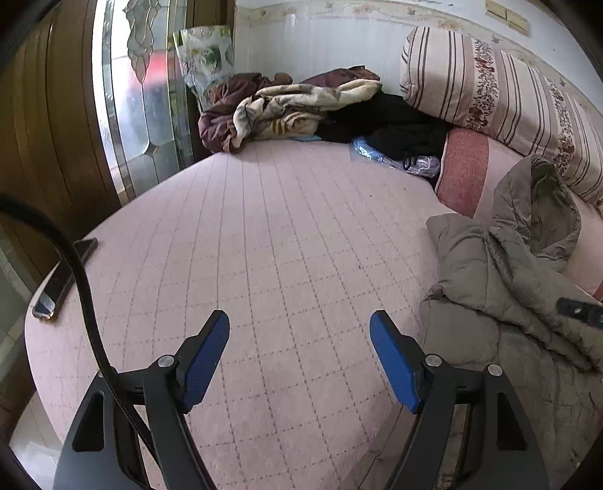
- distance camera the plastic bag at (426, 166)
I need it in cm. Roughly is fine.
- 50 centimeters
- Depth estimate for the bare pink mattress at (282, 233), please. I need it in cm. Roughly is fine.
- 32 centimeters
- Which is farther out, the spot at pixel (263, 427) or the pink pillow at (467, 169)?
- the pink pillow at (467, 169)
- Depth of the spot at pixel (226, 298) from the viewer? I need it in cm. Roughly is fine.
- 23 centimeters
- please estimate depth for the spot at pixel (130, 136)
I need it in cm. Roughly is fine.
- 54 centimeters
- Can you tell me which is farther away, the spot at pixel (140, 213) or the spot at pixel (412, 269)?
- the spot at pixel (140, 213)
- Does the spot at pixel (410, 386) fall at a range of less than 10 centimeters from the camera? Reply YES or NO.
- YES
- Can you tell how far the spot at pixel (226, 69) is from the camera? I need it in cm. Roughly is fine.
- 64 centimeters
